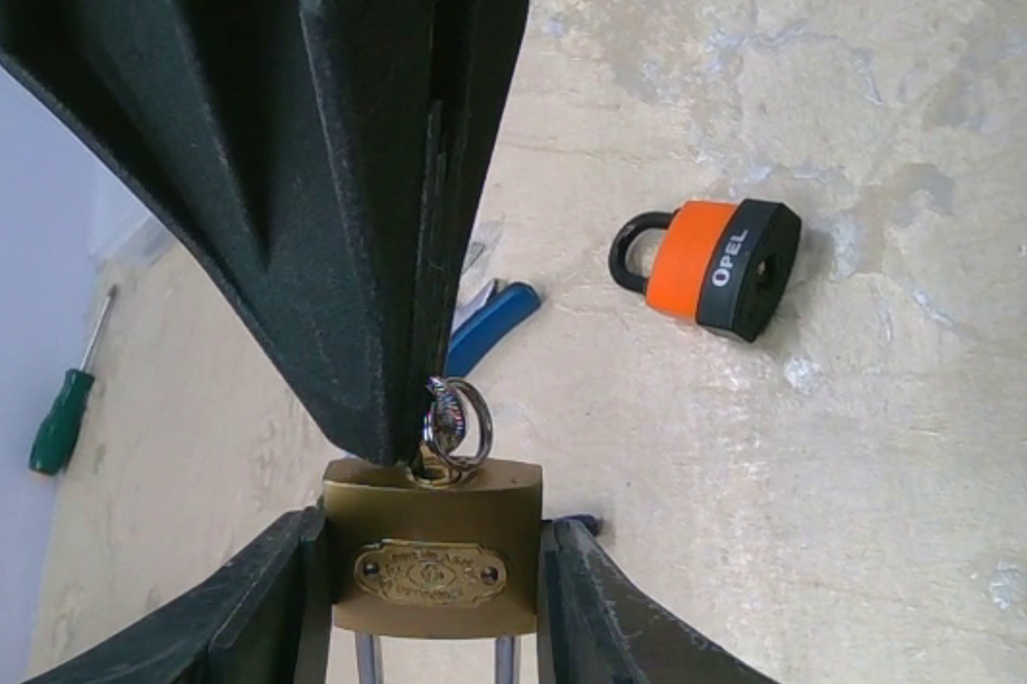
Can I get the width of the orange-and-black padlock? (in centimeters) Looks like 4.1cm.
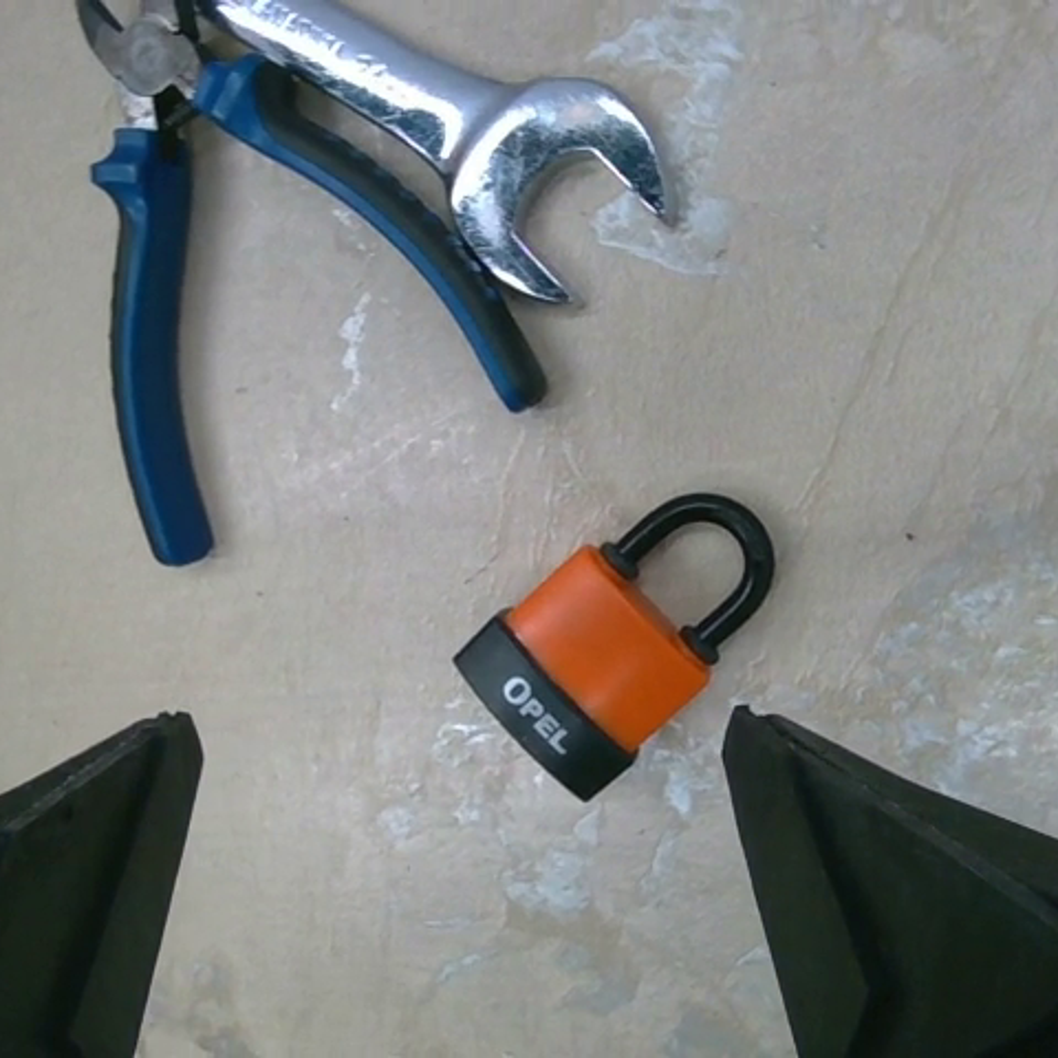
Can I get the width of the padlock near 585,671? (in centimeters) Looks like 4.1cm.
